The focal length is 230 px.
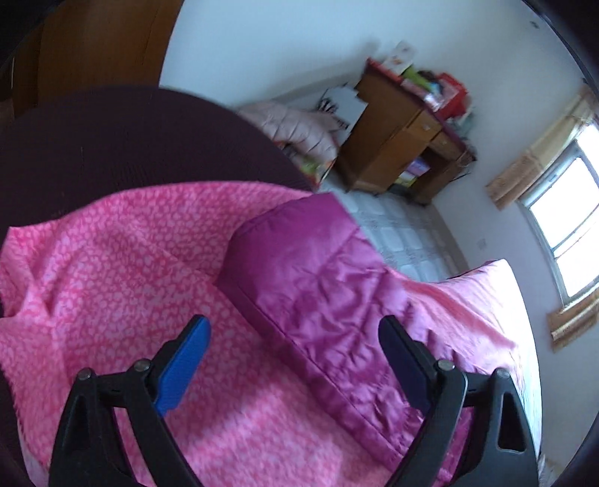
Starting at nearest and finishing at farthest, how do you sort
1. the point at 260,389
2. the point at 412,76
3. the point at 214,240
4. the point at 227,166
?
the point at 260,389
the point at 214,240
the point at 227,166
the point at 412,76

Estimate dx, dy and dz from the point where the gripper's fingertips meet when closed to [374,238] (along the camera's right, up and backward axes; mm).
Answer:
(477, 123, -1105)

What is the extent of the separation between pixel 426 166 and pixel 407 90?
27.24 inches

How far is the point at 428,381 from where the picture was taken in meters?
0.062

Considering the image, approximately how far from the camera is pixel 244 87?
1019 millimetres

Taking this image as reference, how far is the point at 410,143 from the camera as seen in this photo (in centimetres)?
106.8

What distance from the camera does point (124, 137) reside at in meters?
0.148

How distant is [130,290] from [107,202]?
6.5cm

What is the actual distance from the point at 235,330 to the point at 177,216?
0.082 m

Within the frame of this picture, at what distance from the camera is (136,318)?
0.095m

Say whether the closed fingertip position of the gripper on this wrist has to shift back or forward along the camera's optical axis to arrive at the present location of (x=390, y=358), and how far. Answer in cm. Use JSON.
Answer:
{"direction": "back", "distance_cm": 3.8}

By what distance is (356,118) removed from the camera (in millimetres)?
1177

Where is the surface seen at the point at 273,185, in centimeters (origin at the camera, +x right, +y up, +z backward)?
(-1.4, 5.7, -18.6)

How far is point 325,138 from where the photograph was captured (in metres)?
1.126

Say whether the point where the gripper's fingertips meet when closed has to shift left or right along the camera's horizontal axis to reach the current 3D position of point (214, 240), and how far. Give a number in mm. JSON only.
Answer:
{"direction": "left", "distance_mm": 48}

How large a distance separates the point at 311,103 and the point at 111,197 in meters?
1.484

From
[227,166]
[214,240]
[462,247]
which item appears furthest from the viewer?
[462,247]

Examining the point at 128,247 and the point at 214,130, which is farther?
the point at 214,130

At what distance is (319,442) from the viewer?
0.092 meters

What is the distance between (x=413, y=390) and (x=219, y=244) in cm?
13.2

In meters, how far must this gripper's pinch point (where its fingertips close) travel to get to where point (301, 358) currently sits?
0.030

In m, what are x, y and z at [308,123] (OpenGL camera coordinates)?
(0.098, 0.721, -1.114)

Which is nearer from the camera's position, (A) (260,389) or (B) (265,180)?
(A) (260,389)

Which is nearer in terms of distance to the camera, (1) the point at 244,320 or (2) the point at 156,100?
(1) the point at 244,320

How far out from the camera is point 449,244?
1.710 meters

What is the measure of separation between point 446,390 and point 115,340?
0.468 ft

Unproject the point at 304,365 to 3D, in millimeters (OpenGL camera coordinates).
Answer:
(7, -58, -108)
